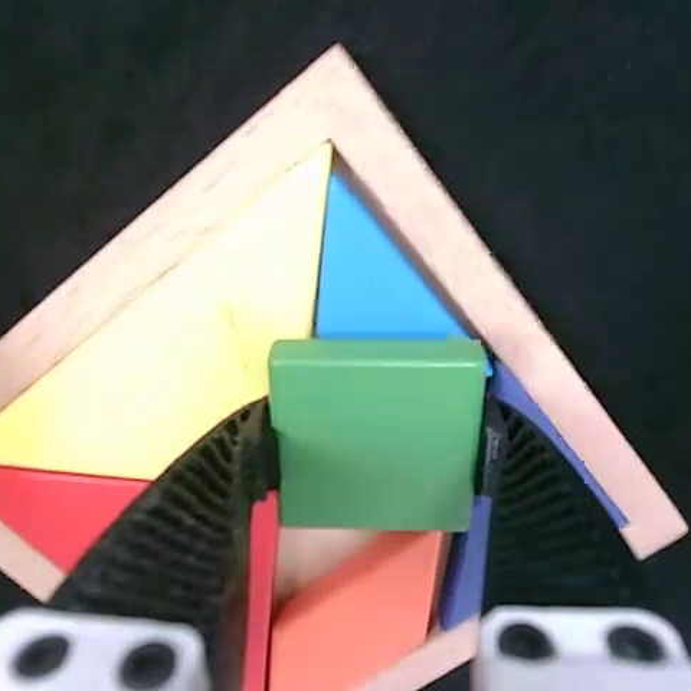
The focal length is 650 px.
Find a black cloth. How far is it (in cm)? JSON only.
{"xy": [638, 151], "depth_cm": 12.7}
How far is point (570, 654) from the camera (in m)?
0.074
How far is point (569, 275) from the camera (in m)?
0.134
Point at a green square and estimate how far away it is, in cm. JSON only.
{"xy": [375, 418], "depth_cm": 12.5}
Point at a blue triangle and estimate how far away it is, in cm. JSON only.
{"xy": [372, 295], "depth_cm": 13.3}
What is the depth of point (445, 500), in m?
0.134
